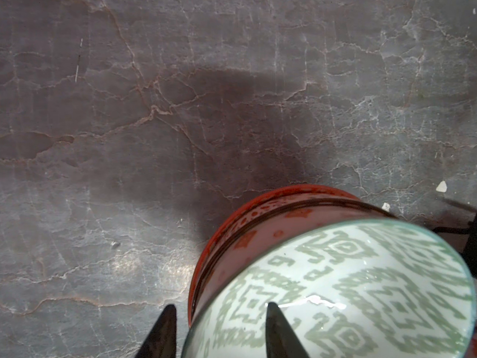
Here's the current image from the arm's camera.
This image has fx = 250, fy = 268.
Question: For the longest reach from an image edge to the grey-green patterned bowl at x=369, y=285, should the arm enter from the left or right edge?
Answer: Left

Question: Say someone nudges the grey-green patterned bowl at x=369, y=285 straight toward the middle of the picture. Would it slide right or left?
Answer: Left

